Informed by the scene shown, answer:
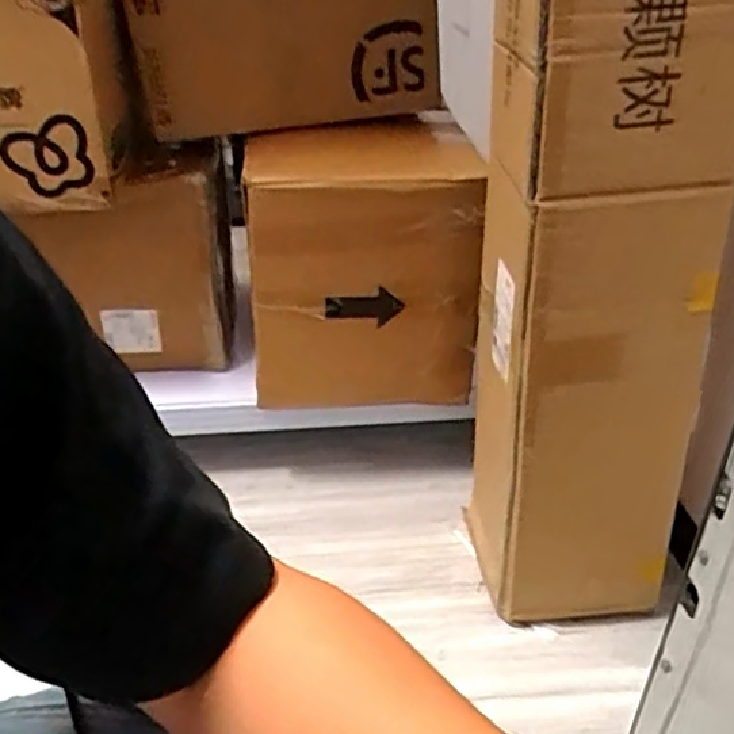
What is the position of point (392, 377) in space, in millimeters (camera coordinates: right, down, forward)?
(36, 15, 1122)

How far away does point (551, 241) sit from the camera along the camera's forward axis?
2.377 ft

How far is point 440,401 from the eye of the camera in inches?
44.60

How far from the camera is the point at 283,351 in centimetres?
111.8

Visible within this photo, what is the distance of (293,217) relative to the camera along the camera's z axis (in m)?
0.977

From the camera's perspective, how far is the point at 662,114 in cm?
69.0

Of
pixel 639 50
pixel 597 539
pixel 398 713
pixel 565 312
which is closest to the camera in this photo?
pixel 398 713

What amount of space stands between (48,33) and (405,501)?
2.530 feet

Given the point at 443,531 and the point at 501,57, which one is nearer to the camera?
the point at 501,57

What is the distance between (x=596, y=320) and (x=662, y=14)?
0.907 feet

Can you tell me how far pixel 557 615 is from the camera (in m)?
0.955

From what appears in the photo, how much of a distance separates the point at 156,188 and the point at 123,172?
4.5 centimetres

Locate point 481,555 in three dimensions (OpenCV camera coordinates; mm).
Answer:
(158, 261, 1081)

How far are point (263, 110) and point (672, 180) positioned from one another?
0.634 meters

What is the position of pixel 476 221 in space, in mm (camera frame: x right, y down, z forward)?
(140, -187, 1009)

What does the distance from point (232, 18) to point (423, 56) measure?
27.4 centimetres

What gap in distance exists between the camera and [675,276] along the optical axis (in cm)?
76.8

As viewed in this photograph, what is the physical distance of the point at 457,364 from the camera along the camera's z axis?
110.7 cm

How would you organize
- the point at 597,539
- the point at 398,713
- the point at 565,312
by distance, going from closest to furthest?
the point at 398,713
the point at 565,312
the point at 597,539

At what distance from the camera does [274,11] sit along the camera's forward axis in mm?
1052

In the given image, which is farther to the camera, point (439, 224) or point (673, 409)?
point (439, 224)

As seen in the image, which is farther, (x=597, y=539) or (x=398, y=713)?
(x=597, y=539)

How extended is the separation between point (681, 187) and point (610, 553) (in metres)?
0.436
